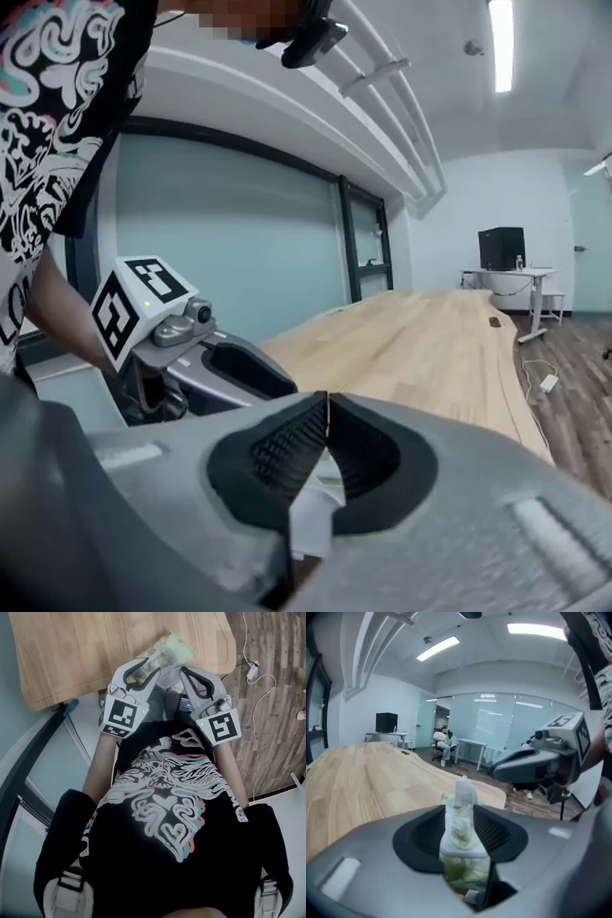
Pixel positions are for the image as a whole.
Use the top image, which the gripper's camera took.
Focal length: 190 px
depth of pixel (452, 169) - 213 cm
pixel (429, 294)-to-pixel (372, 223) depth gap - 111 cm
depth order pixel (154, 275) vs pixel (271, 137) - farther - pixel (271, 137)
